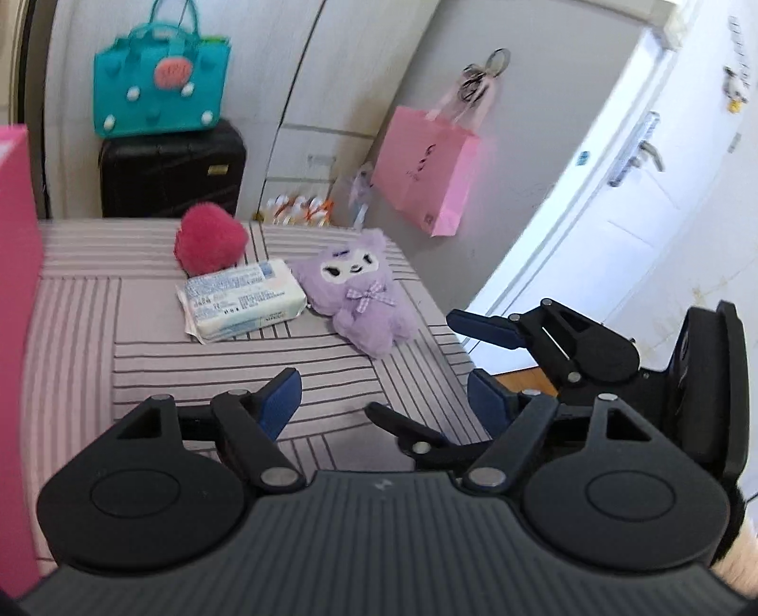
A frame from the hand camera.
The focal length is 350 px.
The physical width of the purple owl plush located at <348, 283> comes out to 6.3 centimetres.
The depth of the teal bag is 49.1 centimetres.
